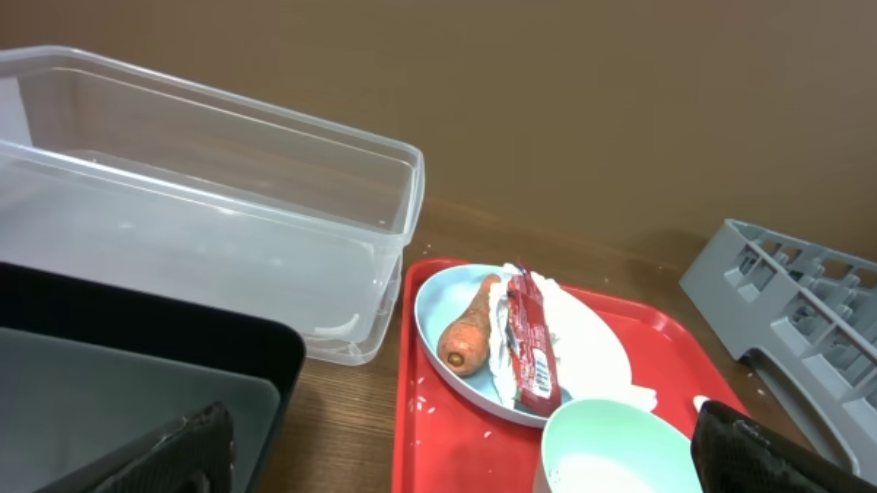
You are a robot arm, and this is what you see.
How deep is the carrot at pixel (464,337) relative to the fingertips, in the gripper's pointing direction, in centimetres? Leave out the unit. 20.3
